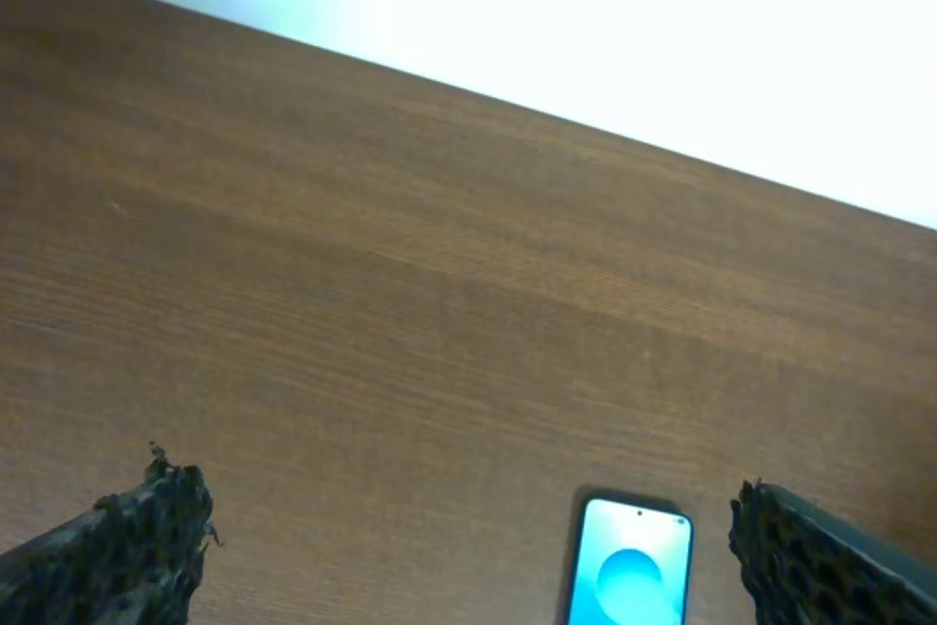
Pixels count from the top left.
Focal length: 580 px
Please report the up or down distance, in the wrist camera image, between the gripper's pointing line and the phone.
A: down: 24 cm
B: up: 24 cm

A

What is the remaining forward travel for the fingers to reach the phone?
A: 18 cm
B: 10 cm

A

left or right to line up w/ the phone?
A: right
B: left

A

